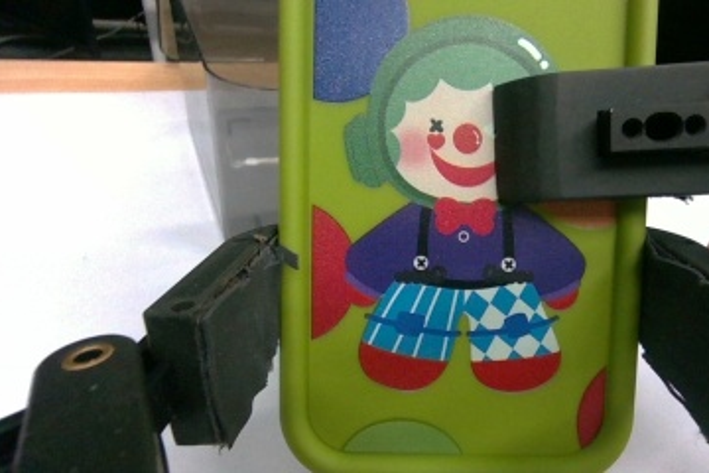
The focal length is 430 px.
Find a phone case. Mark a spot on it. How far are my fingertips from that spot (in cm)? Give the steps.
Where the fingertips would meet: at (451, 265), depth ≈ 11.4 cm
Phone case: at (459, 298), depth ≈ 8.5 cm
Forward = object depth − fingertip depth = 8.5 − 11.4 = -2.9 cm
Right of the fingertips ≈ -0.1 cm
Down from the fingertips ≈ 0.5 cm
Straight-line distance = √(forward² + right² + down²) = √((-2.9)² + (-0.1)² + 0.5²) = 2.9 cm
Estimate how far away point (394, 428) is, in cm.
8.8
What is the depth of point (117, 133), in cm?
28.1
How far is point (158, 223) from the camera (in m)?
0.23
